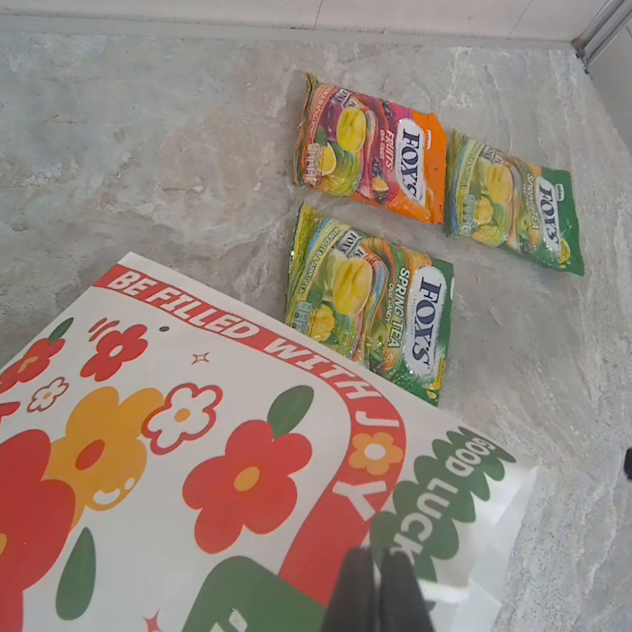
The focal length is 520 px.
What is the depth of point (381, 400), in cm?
22.1
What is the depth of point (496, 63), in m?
0.711
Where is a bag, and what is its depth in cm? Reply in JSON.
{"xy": [369, 293], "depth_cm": 47.8}
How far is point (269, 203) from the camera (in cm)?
49.5
